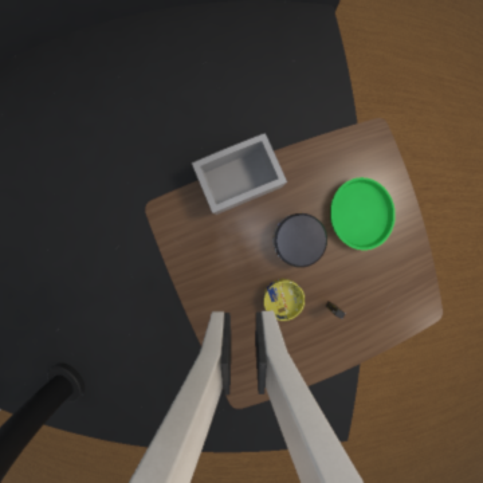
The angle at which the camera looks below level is 87 degrees.
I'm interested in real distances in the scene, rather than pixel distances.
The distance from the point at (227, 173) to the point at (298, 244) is 160 millimetres.
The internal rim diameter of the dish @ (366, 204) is 113 millimetres.
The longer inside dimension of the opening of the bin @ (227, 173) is 97 millimetres.
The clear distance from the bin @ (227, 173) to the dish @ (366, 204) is 85 millimetres.
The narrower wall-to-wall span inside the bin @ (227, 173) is 61 millimetres.
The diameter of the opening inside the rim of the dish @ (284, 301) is 62 millimetres.
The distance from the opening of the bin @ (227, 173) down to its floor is 54 millimetres.
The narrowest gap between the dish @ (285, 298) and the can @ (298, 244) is 25 millimetres.
